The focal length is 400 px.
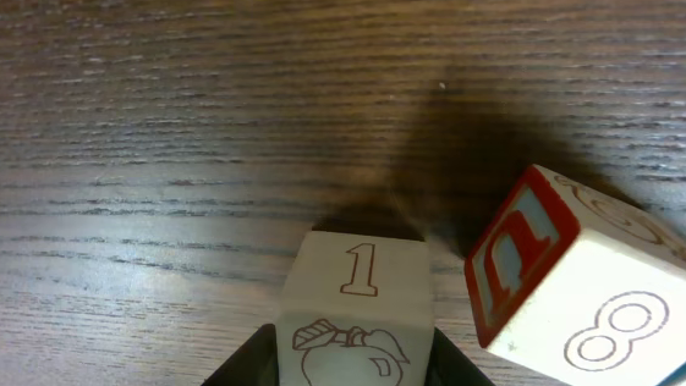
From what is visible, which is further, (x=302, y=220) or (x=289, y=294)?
(x=302, y=220)

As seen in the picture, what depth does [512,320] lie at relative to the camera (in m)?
0.067

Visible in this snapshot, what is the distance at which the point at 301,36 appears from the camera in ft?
0.271

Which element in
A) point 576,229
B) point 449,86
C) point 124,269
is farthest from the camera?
point 124,269

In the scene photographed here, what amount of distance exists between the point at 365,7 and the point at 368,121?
0.075 feet

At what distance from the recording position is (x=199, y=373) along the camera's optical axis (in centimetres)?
13.3

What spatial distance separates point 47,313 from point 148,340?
0.117ft

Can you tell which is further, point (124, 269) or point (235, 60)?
point (124, 269)

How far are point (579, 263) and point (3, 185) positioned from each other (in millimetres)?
142

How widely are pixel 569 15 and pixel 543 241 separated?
43mm

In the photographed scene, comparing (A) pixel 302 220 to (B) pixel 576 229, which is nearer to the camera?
(B) pixel 576 229

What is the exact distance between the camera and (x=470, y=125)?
0.085 metres

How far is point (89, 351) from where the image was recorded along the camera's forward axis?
0.137 metres

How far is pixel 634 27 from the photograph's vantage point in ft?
0.239

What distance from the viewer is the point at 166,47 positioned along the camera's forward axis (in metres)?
0.088

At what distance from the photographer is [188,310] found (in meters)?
0.121

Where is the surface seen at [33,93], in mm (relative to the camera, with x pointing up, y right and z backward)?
(24, -76, -98)

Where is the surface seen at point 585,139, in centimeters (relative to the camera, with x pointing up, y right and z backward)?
(1.1, 5.1, -8.3)

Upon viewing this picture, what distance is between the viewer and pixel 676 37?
73 mm

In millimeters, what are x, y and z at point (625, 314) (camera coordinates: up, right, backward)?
(-20, 46, -63)

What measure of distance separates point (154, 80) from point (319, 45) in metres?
0.040

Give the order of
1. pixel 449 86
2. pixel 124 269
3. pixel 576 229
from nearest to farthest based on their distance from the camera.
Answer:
1. pixel 576 229
2. pixel 449 86
3. pixel 124 269

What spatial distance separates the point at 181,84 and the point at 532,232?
0.265 feet
